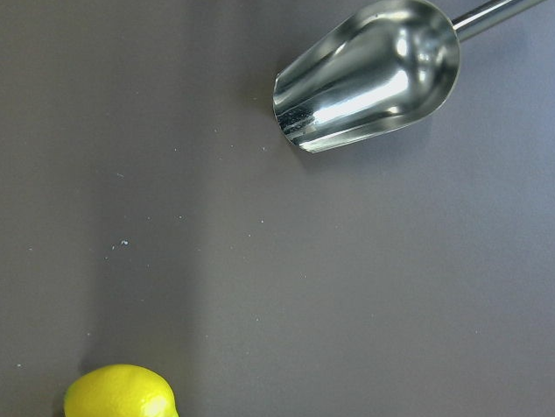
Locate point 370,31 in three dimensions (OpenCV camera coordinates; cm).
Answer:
(7.3, -13.9, 31.6)

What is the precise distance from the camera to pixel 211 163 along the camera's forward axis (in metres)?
0.35

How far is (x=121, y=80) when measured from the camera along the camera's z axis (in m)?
0.34

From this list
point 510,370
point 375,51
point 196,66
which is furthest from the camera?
point 510,370

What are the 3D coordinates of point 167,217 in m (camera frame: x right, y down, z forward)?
(-0.095, 0.008, 0.350)

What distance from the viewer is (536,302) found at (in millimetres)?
368

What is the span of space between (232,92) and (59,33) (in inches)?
5.90

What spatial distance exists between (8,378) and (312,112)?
349 mm

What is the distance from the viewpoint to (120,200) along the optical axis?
0.35m

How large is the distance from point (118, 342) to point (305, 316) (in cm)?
16.5

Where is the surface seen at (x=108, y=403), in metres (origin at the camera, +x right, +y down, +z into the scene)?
(-0.134, 0.155, 0.322)

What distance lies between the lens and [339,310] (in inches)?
14.24

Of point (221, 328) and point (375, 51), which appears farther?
point (221, 328)

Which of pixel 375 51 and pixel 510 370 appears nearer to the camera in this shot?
pixel 375 51

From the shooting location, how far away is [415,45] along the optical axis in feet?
1.04

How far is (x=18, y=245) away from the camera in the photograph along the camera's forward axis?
34.6 cm

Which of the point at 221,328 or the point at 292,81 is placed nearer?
the point at 292,81

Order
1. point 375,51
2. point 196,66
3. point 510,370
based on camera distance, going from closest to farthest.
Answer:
point 375,51 → point 196,66 → point 510,370

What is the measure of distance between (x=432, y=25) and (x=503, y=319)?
264 mm

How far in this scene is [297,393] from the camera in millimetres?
365

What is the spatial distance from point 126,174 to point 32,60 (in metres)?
0.12

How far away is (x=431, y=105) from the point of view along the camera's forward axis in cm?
31.8

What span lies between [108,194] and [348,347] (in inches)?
9.85
